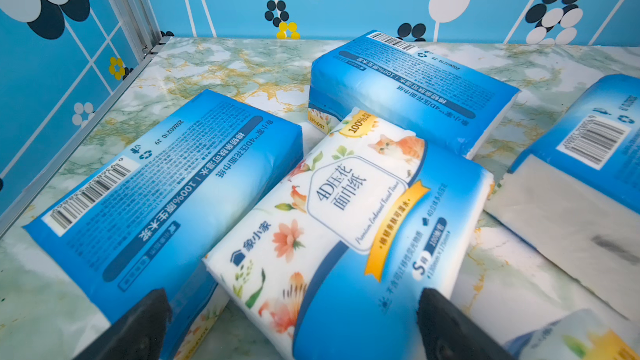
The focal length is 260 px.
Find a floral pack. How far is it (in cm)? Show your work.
Position in the image: (356, 234)
Edges: (281, 353), (473, 162)
Size in the image = √((473 − 281)² + (353 − 162)²) = 271 px
Actual size ≈ 13.0 cm
Depth = focal length × actual size ÷ size in the image = 260 × 13.0 ÷ 271 = 12.5 cm
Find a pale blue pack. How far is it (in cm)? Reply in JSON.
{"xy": [130, 231], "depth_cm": 12.3}
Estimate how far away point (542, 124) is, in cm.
26.0
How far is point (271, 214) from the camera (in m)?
0.126
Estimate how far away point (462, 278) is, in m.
0.171
